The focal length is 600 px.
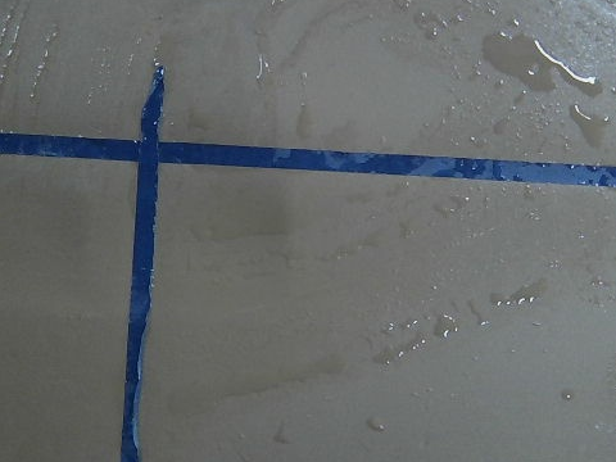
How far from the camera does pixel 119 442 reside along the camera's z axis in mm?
292

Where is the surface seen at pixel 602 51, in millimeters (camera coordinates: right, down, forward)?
(146, -89, 288)

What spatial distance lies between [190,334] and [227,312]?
2.1 cm

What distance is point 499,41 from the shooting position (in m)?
0.290

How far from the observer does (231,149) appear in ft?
0.961

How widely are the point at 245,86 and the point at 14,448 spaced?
20.5cm

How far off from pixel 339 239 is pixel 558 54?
0.142 m

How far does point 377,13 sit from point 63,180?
0.566 feet

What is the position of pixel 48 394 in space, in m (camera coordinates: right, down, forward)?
(-0.124, 0.078, 0.293)

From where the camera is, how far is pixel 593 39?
288 millimetres

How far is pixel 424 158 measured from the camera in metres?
0.290

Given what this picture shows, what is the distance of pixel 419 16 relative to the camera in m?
0.291

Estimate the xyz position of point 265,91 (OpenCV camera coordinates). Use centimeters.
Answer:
(-2.1, -6.8, 29.3)

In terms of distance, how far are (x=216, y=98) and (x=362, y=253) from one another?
0.104m

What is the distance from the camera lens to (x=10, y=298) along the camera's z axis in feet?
0.967

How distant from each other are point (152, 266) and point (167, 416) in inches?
2.85

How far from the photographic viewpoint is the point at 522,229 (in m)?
0.287

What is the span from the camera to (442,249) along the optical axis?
288mm
